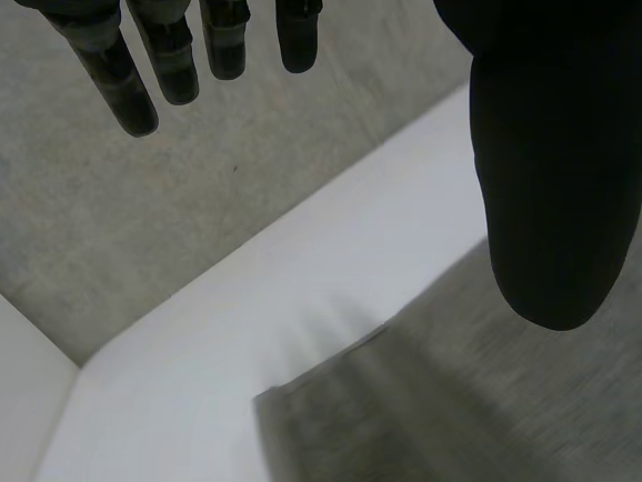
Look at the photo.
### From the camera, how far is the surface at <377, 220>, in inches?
About 18.5 in.

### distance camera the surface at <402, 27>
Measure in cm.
Estimated at 66.3 cm.

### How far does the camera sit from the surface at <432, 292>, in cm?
31.9 cm, roughly.

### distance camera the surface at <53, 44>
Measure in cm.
Roughly 54.1 cm.

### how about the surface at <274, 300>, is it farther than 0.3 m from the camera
Yes.

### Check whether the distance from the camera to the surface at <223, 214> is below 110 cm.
Yes.

